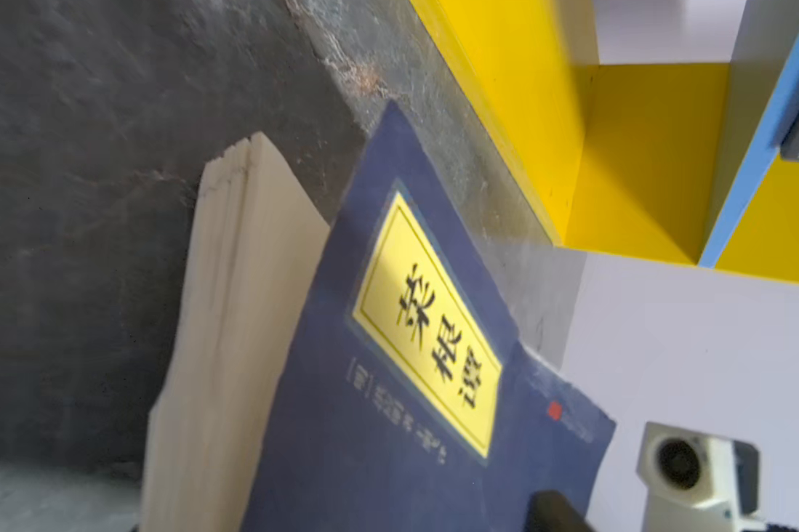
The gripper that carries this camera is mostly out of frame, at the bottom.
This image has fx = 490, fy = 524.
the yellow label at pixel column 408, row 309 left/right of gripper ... right
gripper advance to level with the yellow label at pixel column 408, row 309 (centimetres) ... 3.9
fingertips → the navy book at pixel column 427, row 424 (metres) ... 0.041
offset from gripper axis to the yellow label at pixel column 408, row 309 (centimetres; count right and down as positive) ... 1.5, -2.0
